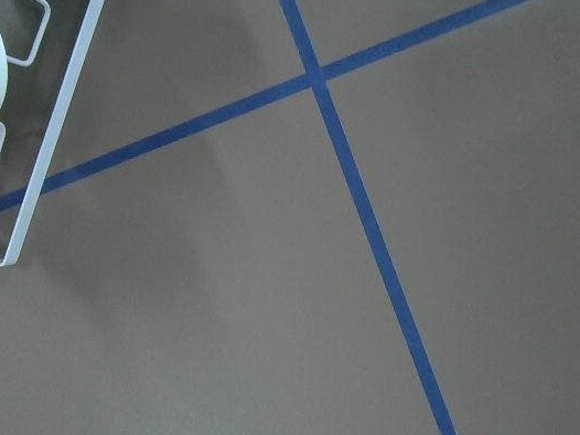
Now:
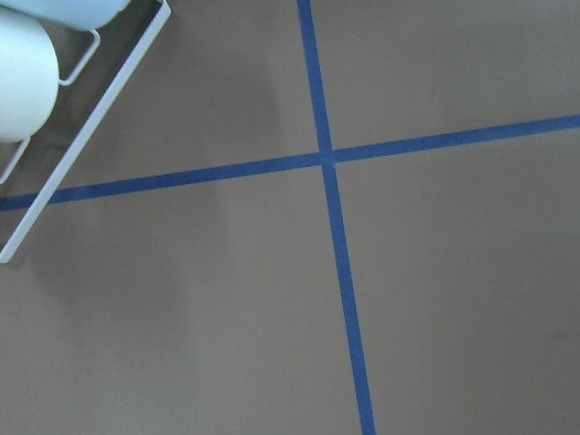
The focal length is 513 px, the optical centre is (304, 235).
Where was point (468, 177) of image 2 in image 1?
[475, 62]
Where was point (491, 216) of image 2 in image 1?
[510, 100]
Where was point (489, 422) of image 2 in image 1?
[551, 323]
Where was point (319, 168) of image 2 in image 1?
[309, 90]
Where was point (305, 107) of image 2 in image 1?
[281, 28]
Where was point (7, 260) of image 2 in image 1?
[15, 260]
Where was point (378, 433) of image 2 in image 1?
[433, 358]
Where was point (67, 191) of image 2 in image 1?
[57, 177]
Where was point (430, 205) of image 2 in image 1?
[439, 103]
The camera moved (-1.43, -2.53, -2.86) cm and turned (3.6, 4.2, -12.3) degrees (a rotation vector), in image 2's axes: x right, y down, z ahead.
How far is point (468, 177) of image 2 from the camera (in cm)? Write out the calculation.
In image 1: (475, 62)
Lens distortion: small
Without the rotation = (475, 62) rotated by (-3.6, -4.2, 12.3) degrees = (460, 135)
Shift in y = 135 − 177 = -42 px
Pixels from centre = 135 − 235 = -100 px
Depth = (focal length × move down − pixels from centre × move ahead) ÷ shift = (513 × (-2.53) − (-100) × (-2.86)) ÷ (-42) = (-1297.89 − 286) ÷ (-42) = -1583.89 ÷ (-42) = 37.7 cm
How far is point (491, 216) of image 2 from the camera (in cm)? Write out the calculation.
In image 1: (510, 100)
Lens distortion: small
Without the rotation = (510, 100) rotated by (-3.6, -4.2, 12.3) degrees = (485, 178)
Shift in y = 178 − 216 = -38 px
Pixels from centre = 178 − 235 = -57 px
Depth = (focal length × move down − pixels from centre × move ahead) ÷ shift = (513 × (-2.53) − (-57) × (-2.86)) ÷ (-38) = (-1297.89 − 163.02) ÷ (-38) = -1460.91 ÷ (-38) = 38.4 cm
